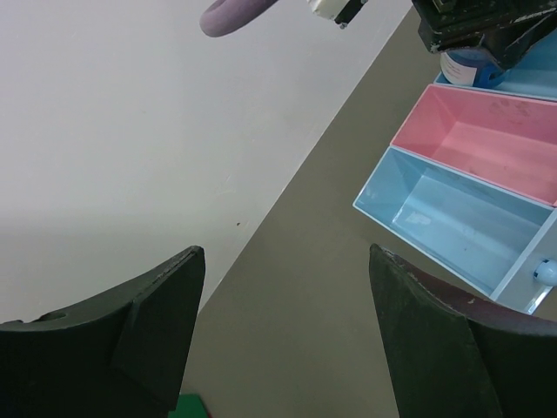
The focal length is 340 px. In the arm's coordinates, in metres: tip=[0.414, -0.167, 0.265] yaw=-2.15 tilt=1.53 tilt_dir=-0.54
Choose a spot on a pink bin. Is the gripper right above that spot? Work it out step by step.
Pink bin: at (487, 140)
Going straight down, the gripper lands at: (493, 353)
Offset right in the image ≈ 0.068 m
Offset up in the image ≈ 0.197 m
Image right, in the arm's axes = (cos(yaw), sin(yaw)) = (cos(-2.15), sin(-2.15)) = (-0.547, -0.837)
Image up, in the arm's axes = (-sin(yaw), cos(yaw)) = (0.837, -0.547)
Move = offset right × image right + offset up × image up = 0.068 × (-0.547, -0.837) + 0.197 × (0.837, -0.547) = (0.128, -0.165) m
New position = tip + move = (0.414, -0.167) + (0.128, -0.165) = (0.542, -0.332) m
Distance to move = √(0.128² + (-0.165)²) = 0.209 m
Lined up (within 0.02 m)? 0.209 ≥ 0.02, so no
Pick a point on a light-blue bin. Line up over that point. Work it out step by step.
Light-blue bin: at (452, 219)
Going straight down, the gripper lands at: (493, 353)
Offset right in the image ≈ 0.008 m, after correcting for the viewing angle (in raw pixels, the point is left of the landing spot)
Offset up in the image ≈ 0.128 m
Image right, in the arm's axes = (cos(yaw), sin(yaw)) = (cos(-2.15), sin(-2.15)) = (-0.547, -0.837)
Image up, in the arm's axes = (-sin(yaw), cos(yaw)) = (0.837, -0.547)
Move = offset right × image right + offset up × image up = 0.008 × (-0.547, -0.837) + 0.128 × (0.837, -0.547) = (0.103, -0.077) m
New position = tip + move = (0.414, -0.167) + (0.103, -0.077) = (0.517, -0.244) m
Distance to move = √(0.103² + (-0.077)²) = 0.129 m
Lined up before the move (within 0.02 m)? 0.129 ≥ 0.02, so no
